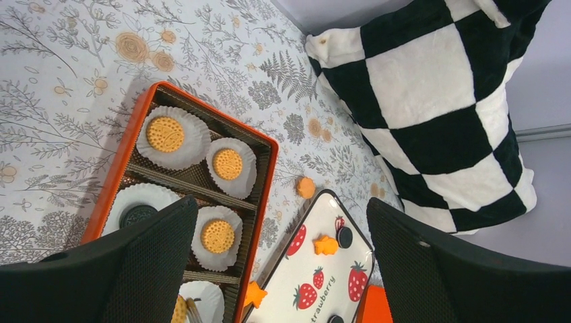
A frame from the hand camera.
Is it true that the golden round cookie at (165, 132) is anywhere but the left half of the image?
No.
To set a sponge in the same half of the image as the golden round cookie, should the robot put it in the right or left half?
Left.
